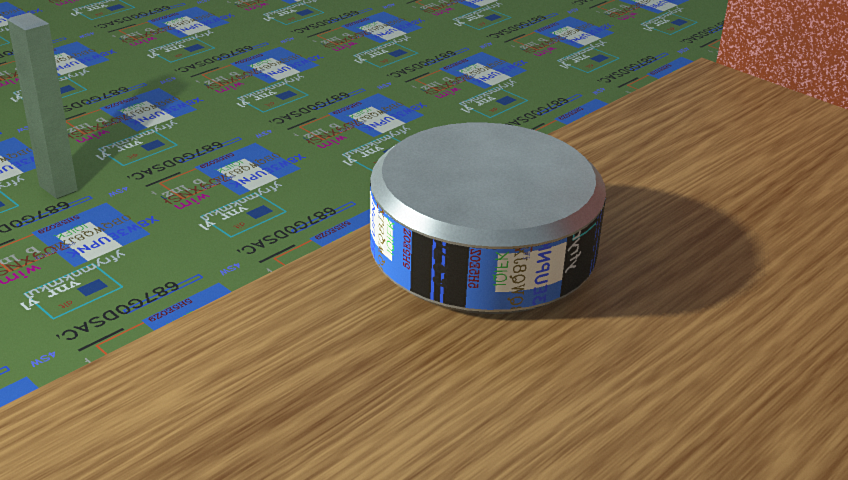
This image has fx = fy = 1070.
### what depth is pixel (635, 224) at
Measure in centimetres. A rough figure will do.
Somewhere near 43 centimetres.

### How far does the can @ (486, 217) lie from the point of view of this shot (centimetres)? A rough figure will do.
It's 36 centimetres away.

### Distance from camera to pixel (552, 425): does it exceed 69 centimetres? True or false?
False.

